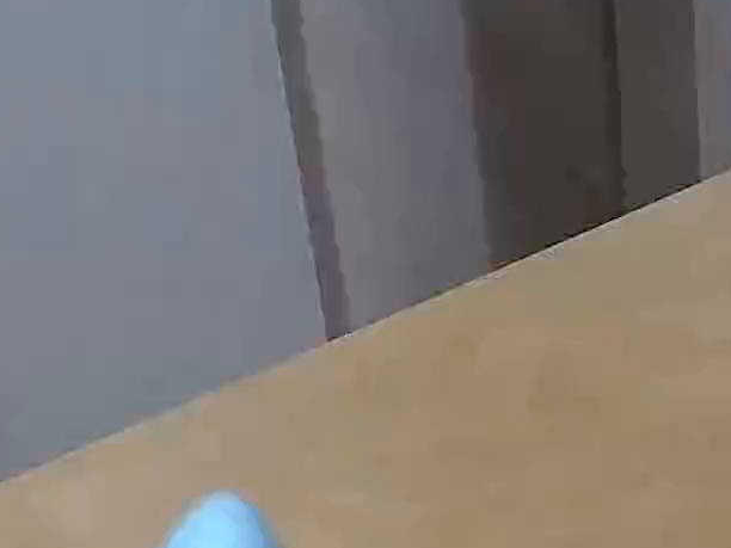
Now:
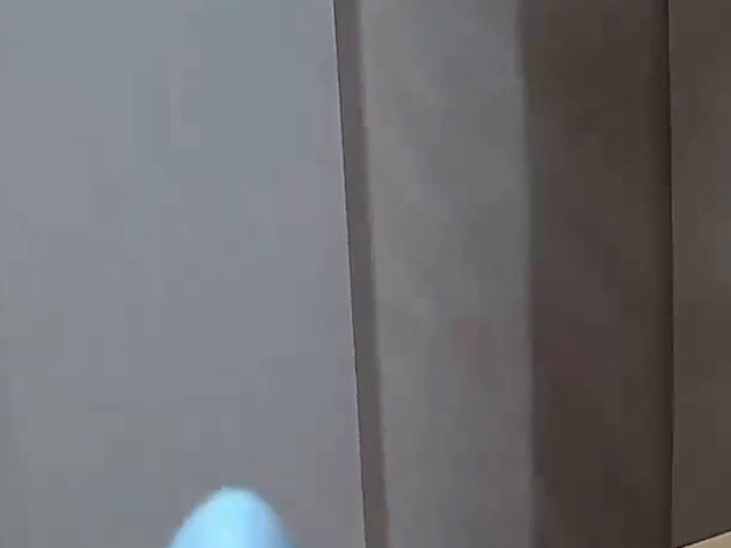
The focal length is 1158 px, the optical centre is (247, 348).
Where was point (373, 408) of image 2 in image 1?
[310, 128]
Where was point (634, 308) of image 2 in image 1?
out of view
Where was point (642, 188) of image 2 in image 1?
out of view
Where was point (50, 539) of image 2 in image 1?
out of view
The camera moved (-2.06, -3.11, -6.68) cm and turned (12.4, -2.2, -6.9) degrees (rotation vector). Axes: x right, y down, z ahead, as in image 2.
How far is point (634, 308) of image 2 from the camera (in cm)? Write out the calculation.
In image 1: out of view, so can't triangulate
Depth ≈ 213.0 cm
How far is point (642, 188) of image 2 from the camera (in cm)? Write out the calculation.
In image 1: out of view, so can't triangulate
Depth ≈ 209.7 cm
